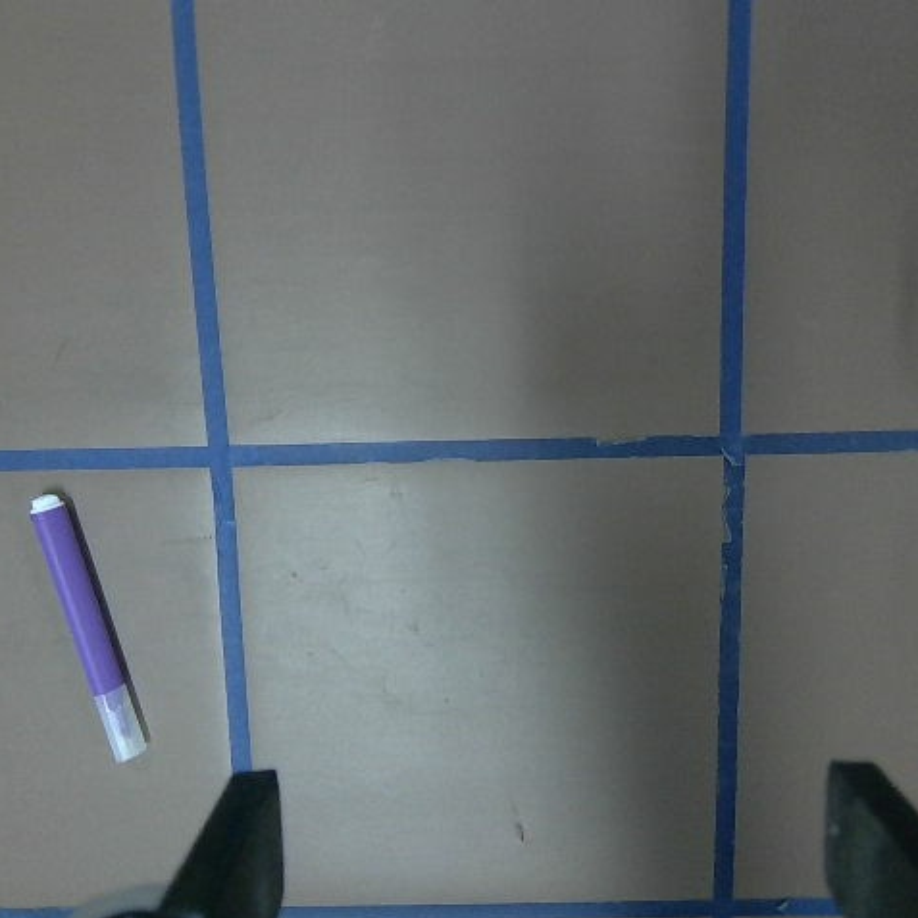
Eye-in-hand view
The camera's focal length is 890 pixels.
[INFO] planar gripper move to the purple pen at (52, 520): 212 mm left; 3 mm up
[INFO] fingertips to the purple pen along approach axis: 254 mm
